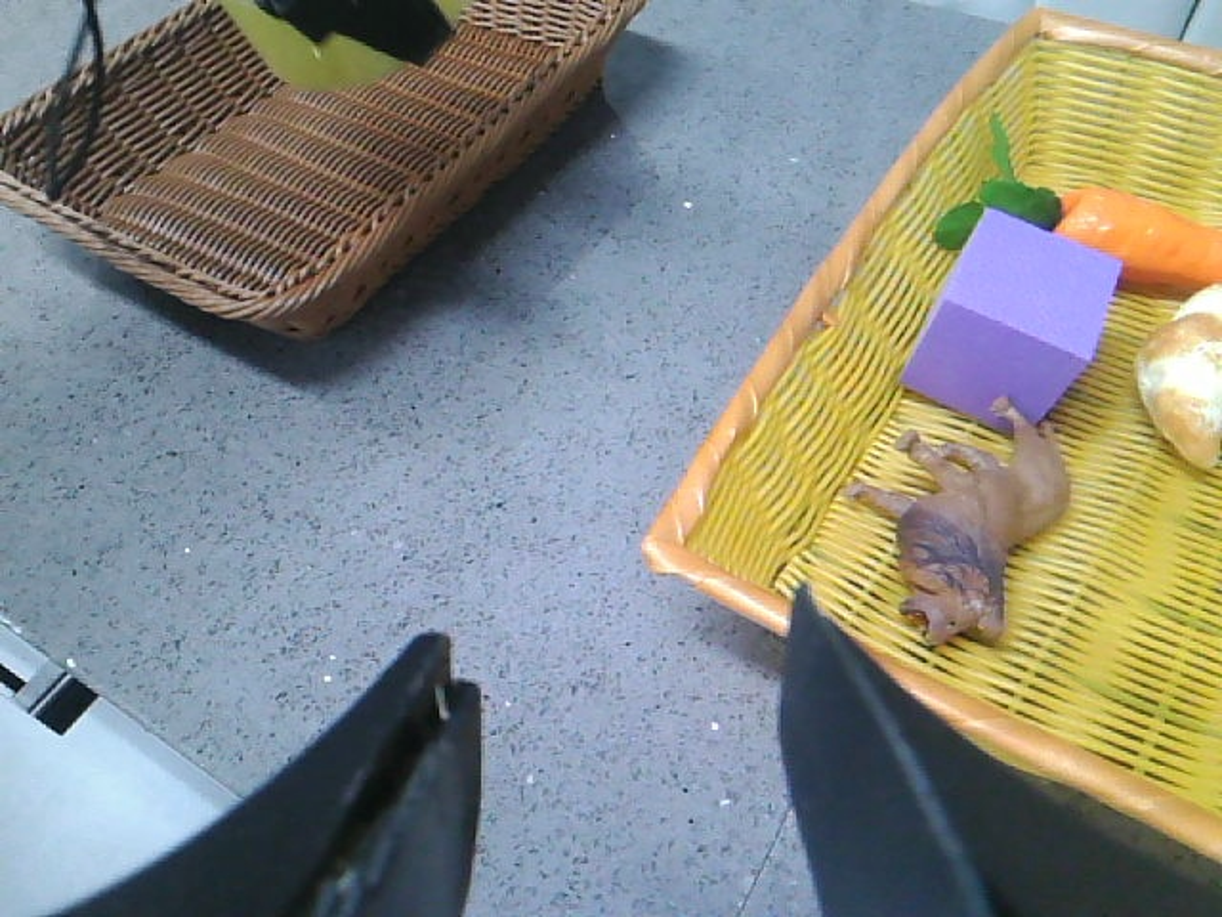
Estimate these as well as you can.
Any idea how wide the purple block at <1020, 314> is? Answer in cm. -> 6.1 centimeters
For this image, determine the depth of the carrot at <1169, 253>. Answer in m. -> 0.433 meters
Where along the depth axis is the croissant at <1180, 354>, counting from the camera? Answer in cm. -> 39.0 centimeters
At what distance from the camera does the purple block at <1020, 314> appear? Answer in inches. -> 14.7 inches
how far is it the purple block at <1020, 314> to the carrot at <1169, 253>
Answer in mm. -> 115 millimeters
